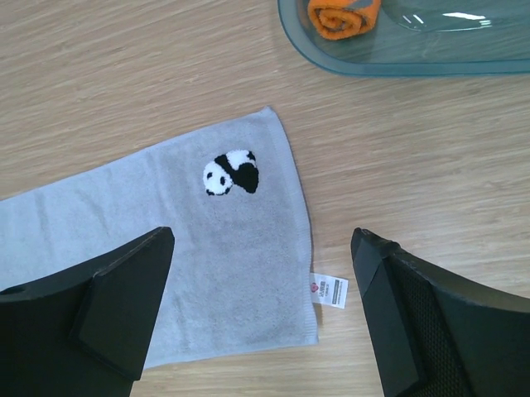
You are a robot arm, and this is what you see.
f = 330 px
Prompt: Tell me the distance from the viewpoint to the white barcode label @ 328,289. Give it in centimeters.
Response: approx. 33.1 cm

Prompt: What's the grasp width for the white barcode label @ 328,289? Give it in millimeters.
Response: approx. 37 mm

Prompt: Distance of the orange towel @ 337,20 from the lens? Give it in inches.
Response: approx. 12.1 in

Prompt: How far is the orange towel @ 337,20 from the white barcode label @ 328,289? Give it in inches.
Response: approx. 10.4 in

